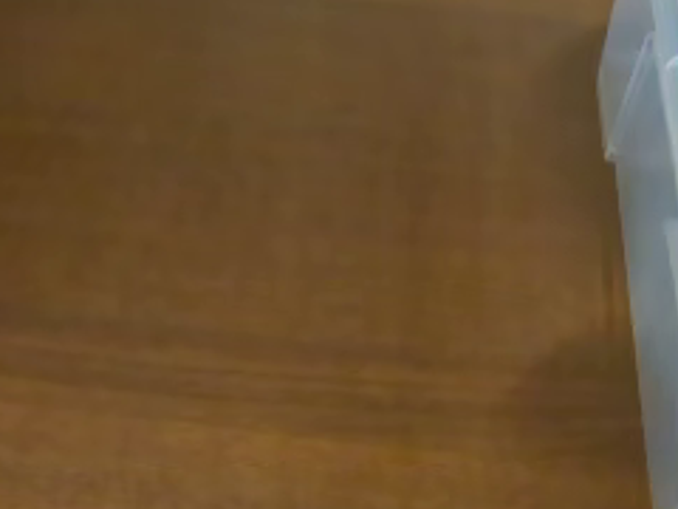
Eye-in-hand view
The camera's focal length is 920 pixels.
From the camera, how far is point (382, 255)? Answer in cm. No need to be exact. 45 centimeters
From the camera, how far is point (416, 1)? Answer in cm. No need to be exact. 55 centimeters
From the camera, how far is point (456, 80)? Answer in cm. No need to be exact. 51 centimeters
